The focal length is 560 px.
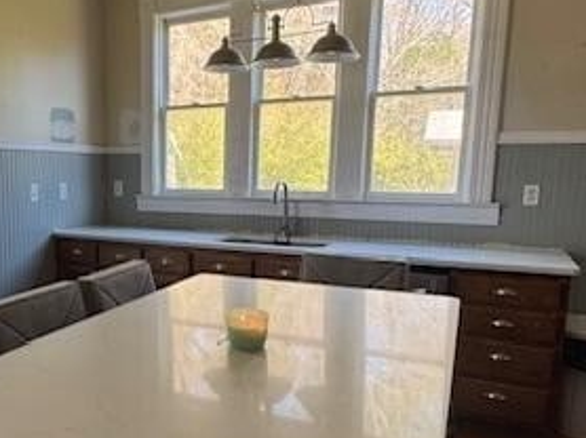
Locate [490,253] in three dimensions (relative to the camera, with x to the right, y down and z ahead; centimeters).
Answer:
(91, 19, 296)

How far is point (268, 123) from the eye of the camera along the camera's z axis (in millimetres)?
3639

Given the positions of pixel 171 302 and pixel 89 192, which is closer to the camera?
pixel 171 302

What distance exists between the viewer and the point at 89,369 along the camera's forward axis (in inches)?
43.0

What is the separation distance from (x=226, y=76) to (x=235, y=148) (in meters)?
0.47

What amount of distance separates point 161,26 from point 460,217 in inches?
90.2

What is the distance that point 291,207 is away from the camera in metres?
3.59

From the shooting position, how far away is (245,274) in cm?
307

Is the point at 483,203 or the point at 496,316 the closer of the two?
the point at 496,316

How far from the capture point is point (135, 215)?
3922 millimetres

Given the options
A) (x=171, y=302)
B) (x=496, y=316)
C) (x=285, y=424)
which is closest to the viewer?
(x=285, y=424)

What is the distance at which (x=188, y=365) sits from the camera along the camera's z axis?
1.17m

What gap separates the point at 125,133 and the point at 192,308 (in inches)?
102

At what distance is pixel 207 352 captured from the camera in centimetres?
127

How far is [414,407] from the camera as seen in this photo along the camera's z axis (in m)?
1.04

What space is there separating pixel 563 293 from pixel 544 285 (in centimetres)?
8

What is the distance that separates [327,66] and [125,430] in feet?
9.77

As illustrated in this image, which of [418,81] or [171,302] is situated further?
[418,81]

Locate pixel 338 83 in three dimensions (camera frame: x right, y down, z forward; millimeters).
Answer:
(218, -787, 3470)

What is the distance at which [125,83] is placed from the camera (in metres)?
3.90

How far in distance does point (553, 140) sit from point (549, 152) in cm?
6

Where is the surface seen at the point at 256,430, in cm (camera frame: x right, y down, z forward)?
(-7, 35, 88)

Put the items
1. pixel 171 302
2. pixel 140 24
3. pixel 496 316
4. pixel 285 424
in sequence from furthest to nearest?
pixel 140 24 → pixel 496 316 → pixel 171 302 → pixel 285 424
